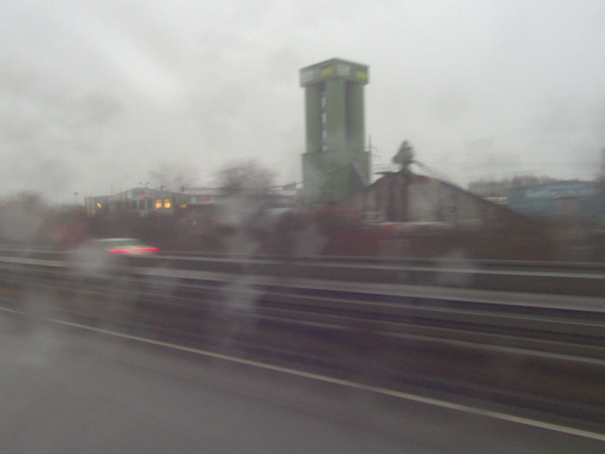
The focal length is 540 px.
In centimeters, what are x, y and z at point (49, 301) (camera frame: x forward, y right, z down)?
(1140, -552, 158)

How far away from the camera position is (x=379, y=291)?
7.12 metres

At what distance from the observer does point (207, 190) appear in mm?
42004

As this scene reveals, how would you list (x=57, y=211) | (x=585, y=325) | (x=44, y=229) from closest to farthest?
1. (x=585, y=325)
2. (x=44, y=229)
3. (x=57, y=211)

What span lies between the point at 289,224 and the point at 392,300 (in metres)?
23.8

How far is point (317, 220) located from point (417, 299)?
77.6 feet

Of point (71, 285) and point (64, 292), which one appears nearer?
point (71, 285)

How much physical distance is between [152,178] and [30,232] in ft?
68.4

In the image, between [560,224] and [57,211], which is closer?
[560,224]

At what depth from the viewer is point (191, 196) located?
4158 centimetres

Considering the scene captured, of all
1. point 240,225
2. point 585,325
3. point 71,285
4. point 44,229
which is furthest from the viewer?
point 44,229

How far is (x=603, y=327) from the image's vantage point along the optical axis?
16.5 ft

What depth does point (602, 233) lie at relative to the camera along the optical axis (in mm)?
20211

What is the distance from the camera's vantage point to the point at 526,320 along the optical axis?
17.9ft

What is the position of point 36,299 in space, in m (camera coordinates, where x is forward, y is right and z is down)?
(11.65, -5.93, 1.57)

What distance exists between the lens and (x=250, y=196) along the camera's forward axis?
35577 millimetres

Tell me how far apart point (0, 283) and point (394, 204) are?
6370 centimetres

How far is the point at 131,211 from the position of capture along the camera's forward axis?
49.9m

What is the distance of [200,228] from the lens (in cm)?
4033

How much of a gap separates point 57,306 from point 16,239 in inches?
2020

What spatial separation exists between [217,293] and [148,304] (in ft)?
9.02

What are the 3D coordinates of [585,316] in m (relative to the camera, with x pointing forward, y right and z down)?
(5.61, 2.86, 0.88)

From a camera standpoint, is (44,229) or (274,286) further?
(44,229)
